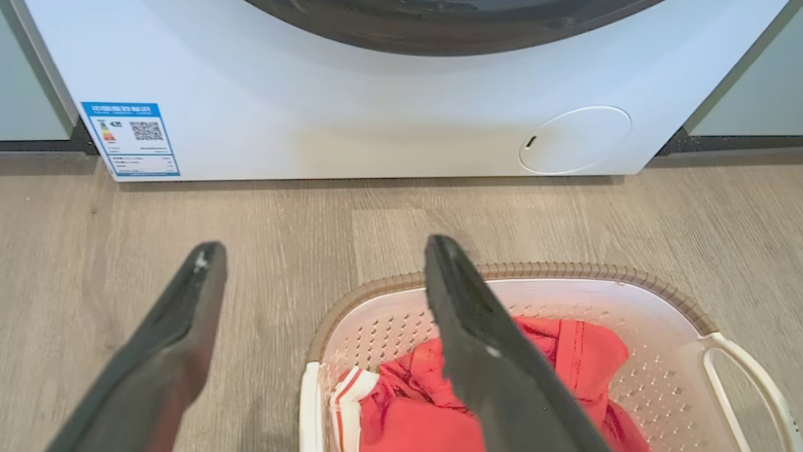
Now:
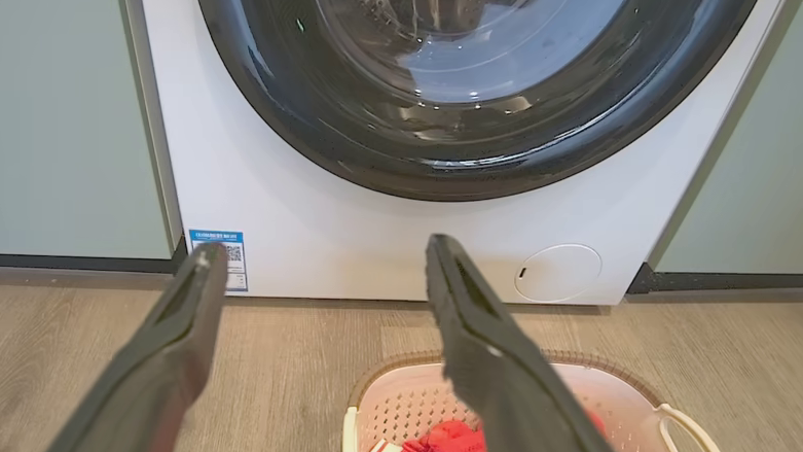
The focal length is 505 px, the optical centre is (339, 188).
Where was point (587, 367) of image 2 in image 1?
[619, 282]
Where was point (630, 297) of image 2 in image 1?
[651, 162]
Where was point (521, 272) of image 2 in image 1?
[529, 141]
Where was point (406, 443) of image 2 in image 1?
[384, 365]
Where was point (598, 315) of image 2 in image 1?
[610, 185]
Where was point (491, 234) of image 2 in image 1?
[497, 95]
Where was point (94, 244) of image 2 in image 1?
out of view
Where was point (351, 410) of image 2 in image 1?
[311, 365]
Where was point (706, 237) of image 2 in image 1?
[763, 94]
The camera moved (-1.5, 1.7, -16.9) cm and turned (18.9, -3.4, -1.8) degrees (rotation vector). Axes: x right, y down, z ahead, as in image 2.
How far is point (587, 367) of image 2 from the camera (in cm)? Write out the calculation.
In image 1: (619, 282)
Lens distortion: small
Without the rotation = (619, 282) rotated by (-18.9, 3.4, 1.8) degrees = (695, 493)
Disparity in y = 493 - 367 = 126 px
Pixels from centre = 493 - 188 = 305 px
Depth = (focal length × move down - pixels from centre × move ahead) / disparity = (505 × 1.7 - 305 × (-16.9)) / 126 = (858.5 - (-5154.5)) / 126 = 6013 / 126 = 47.7 cm
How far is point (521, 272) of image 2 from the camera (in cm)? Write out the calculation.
In image 1: (529, 141)
Lens distortion: small
Without the rotation = (529, 141) rotated by (-18.9, 3.4, 1.8) degrees = (569, 318)
Disparity in x = 569 - 521 = 48 px
Pixels from centre = 569 - 339 = 230 px
Depth = (focal length × move right - pixels from centre × move ahead) / disparity = (505 × (-1.5) - 230 × (-16.9)) / 48 = (-757.5 - (-3887)) / 48 = 3129.5 / 48 = 65.2 cm
